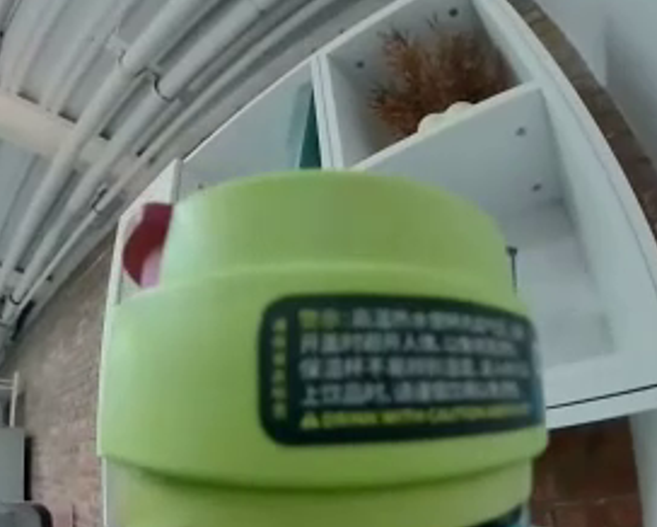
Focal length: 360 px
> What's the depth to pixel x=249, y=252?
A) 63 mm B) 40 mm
A) 63 mm
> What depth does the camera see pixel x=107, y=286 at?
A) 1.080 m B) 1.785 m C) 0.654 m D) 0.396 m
B) 1.785 m
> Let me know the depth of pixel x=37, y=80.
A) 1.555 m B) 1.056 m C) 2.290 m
A) 1.555 m
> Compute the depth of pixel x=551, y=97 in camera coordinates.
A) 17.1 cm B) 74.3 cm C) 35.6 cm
C) 35.6 cm
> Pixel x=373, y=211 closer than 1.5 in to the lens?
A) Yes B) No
B) No
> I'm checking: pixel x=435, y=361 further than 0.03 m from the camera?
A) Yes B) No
A) Yes
